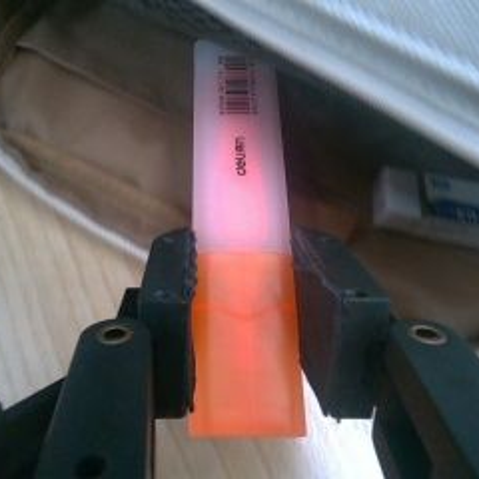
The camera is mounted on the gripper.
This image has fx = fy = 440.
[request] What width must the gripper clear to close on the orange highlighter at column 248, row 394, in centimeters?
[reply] About 1.8 centimeters, judging by the image.
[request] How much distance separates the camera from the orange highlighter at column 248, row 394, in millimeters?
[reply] Maybe 74 millimeters.
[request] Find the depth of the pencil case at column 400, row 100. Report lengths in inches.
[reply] The pencil case at column 400, row 100 sits about 3.3 inches away.
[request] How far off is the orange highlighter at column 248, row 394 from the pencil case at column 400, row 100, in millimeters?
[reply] About 62 millimeters apart.
